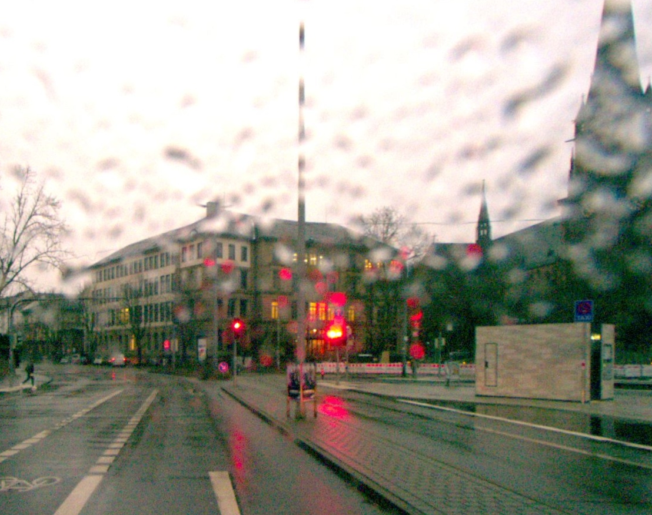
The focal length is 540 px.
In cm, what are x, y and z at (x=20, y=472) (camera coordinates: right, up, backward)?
(-446, -309, -669)

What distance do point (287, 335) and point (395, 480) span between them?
63.8 metres

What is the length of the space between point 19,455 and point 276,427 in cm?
548

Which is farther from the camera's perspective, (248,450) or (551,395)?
(551,395)

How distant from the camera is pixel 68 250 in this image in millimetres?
33707

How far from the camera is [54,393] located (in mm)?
22746

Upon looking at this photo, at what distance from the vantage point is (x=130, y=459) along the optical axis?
7952 mm

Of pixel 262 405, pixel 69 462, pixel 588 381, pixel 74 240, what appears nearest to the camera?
pixel 69 462

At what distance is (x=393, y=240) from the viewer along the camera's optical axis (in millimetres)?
74964

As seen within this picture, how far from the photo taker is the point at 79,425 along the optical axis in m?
12.1

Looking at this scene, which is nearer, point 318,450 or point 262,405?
point 318,450

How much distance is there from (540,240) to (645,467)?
9717 millimetres

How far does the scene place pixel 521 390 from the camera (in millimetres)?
22210

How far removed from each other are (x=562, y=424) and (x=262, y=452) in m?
15.5

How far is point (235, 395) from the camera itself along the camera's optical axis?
2035 centimetres

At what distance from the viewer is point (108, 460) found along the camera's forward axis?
780cm

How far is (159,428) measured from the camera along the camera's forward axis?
11.9m

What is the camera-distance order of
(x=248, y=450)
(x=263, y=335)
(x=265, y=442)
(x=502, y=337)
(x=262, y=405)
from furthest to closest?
1. (x=263, y=335)
2. (x=502, y=337)
3. (x=262, y=405)
4. (x=265, y=442)
5. (x=248, y=450)

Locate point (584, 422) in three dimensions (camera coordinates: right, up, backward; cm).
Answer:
(843, -582, -2075)

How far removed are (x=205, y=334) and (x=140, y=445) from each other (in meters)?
59.8

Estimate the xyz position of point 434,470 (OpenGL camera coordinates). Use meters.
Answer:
(1.36, -2.79, -7.32)

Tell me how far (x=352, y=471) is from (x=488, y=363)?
1713 centimetres

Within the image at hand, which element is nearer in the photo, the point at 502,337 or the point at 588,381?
the point at 588,381
